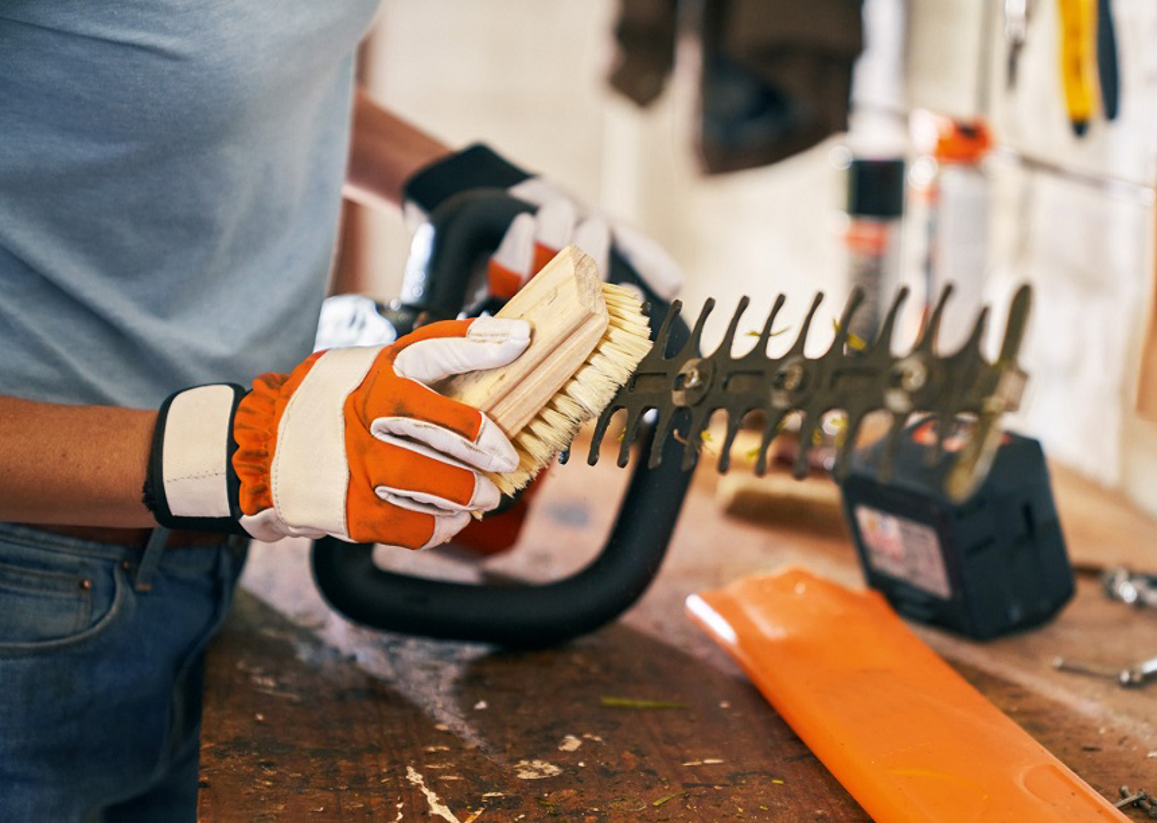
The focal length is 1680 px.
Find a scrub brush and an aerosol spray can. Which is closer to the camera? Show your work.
Scrub brush: at (560, 362), depth ≈ 102.4 cm
Aerosol spray can: at (953, 217), depth ≈ 177.7 cm
Depths: 102.4 < 177.7
Closer to the camera: scrub brush
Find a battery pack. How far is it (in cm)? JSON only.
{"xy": [959, 539], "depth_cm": 124.3}
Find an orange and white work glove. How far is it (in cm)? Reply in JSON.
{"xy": [339, 444], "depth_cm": 101.8}
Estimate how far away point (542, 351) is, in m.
1.017
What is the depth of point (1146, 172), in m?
1.471
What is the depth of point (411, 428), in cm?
100.7
